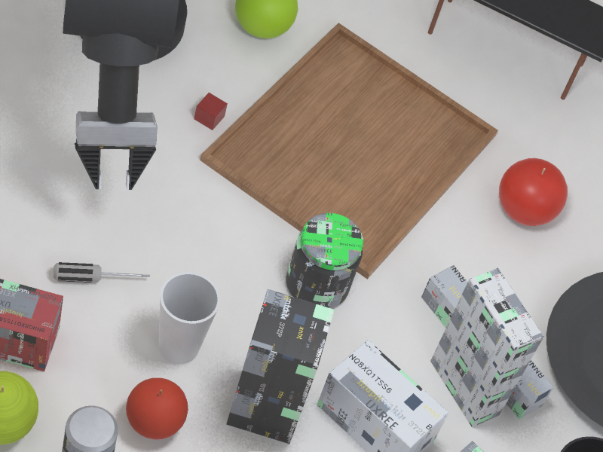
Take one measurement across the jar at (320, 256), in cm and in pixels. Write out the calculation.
Physical size ~ 7.6 cm
Edges: (294, 248), (357, 268)
Size in pixels = sqrt((357 - 294)**2 + (268 - 248)**2) = 66 px
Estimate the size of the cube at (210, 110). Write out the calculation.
Physical size ~ 3.7 cm
Edges: (203, 123), (218, 97)
Size in pixels = sqrt((218 - 203)**2 + (123 - 97)**2) = 30 px
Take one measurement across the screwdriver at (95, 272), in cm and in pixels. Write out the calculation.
Physical size ~ 11.0 cm
Edges: (53, 271), (149, 275)
Size in pixels = sqrt((149 - 53)**2 + (275 - 271)**2) = 96 px
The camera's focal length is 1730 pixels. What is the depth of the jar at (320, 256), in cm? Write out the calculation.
Depth = focal length * physical size / size in pixels = 1730 * 7.6 / 66 = 199.2 cm
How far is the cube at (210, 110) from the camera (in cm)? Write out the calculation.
Depth = focal length * physical size / size in pixels = 1730 * 3.7 / 30 = 213.4 cm
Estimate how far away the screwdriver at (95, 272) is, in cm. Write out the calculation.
Depth = focal length * physical size / size in pixels = 1730 * 11.0 / 96 = 198.2 cm
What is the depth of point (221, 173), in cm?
210.8
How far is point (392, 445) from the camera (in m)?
1.89
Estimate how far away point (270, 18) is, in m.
2.19
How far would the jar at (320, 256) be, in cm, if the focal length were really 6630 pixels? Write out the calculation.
Depth = focal length * physical size / size in pixels = 6630 * 7.6 / 66 = 763.5 cm
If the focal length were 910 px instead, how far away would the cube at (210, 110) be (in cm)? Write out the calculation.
Depth = focal length * physical size / size in pixels = 910 * 3.7 / 30 = 112.2 cm
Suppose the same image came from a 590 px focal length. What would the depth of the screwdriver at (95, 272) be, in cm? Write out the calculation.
Depth = focal length * physical size / size in pixels = 590 * 11.0 / 96 = 67.6 cm
